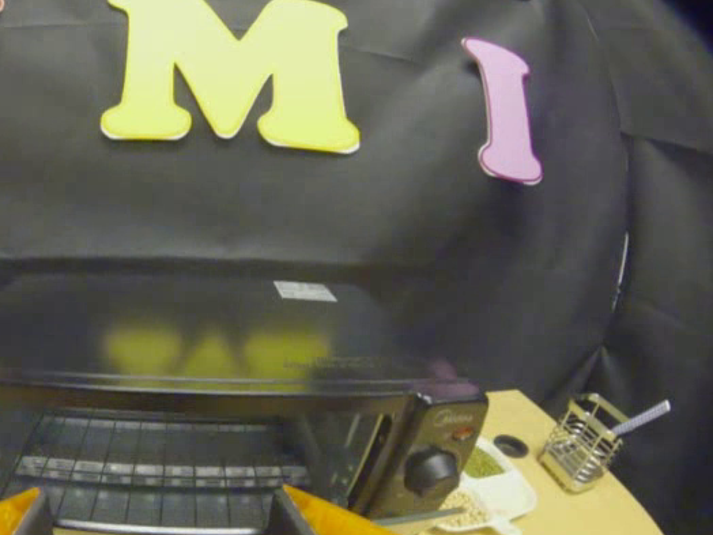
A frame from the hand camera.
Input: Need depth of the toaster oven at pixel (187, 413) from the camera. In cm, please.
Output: 17.9 cm
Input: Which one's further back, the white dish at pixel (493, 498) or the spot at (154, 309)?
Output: the white dish at pixel (493, 498)
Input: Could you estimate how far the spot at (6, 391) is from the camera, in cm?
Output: 14.4 cm
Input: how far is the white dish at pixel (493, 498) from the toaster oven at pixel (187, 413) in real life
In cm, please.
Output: 38.2 cm
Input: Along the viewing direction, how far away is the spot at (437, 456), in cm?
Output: 23.4 cm
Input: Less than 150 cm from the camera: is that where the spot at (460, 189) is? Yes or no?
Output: yes
